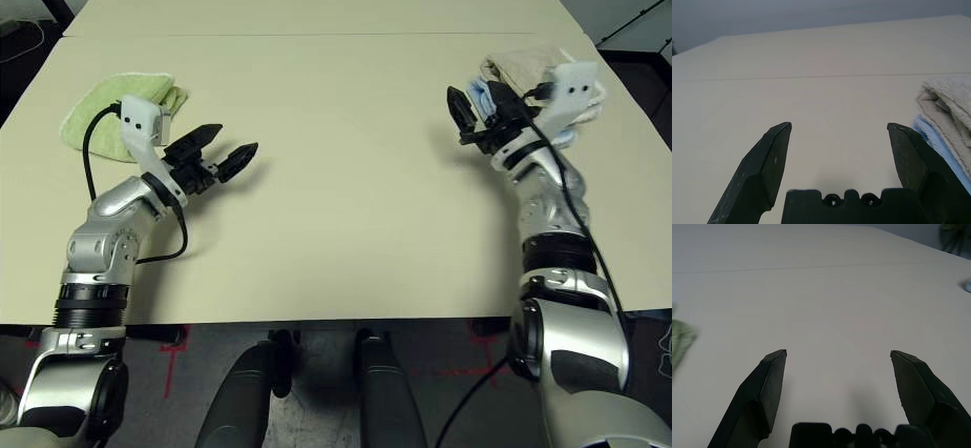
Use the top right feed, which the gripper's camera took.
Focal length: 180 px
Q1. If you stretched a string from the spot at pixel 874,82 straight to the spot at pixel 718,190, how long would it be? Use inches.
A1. About 12.5 in.

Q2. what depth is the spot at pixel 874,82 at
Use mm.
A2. Roughly 371 mm.

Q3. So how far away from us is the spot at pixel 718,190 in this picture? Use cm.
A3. The camera is 19.9 cm from the spot at pixel 718,190.

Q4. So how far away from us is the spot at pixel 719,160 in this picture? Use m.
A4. It's roughly 0.237 m from the lens.

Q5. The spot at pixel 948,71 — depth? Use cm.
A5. 37.3 cm or so.

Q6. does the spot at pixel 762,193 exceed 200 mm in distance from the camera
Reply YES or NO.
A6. NO

